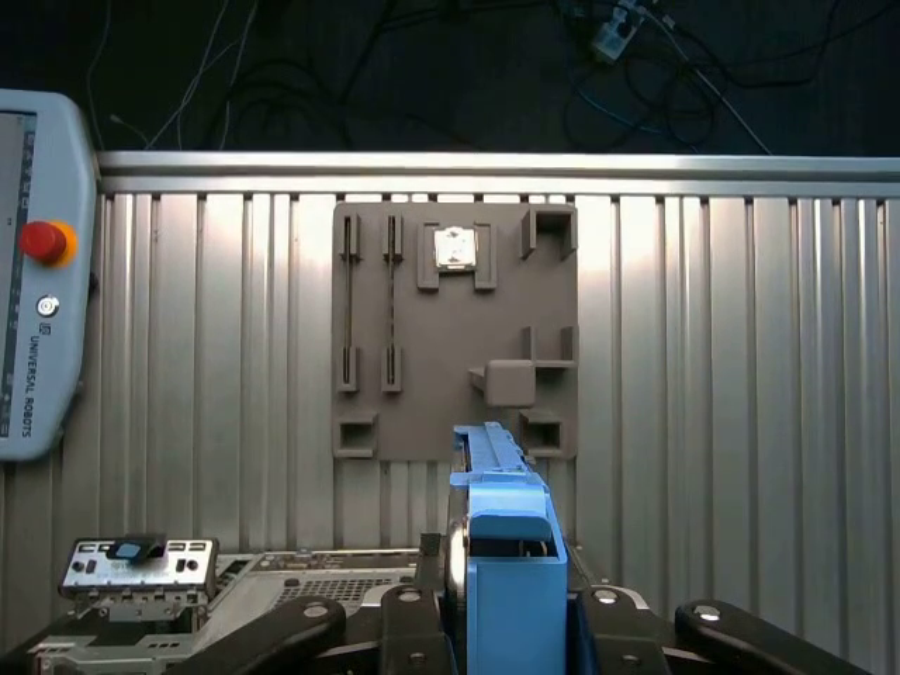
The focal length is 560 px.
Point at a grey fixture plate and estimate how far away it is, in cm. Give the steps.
Position in the image: (457, 331)
Edge pixels: (332, 331), (578, 331)
Apparent span = 578 - 332 = 246 px
Real span ≈ 20.2 cm
Distance = focal length * real span / apparent span = 560 * 20.2 / 246 = 46.0 cm
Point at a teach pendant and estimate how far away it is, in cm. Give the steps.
Position in the image: (35, 281)
Edge pixels: (49, 93), (49, 450)
Apparent span = 450 - 93 = 357 px
Real span ≈ 28.8 cm
Distance = focal length * real span / apparent span = 560 * 28.8 / 357 = 45.2 cm
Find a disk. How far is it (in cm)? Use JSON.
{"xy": [505, 564], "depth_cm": 11.2}
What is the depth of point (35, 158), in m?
0.444
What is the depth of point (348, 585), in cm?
39.1
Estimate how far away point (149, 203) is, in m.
0.477
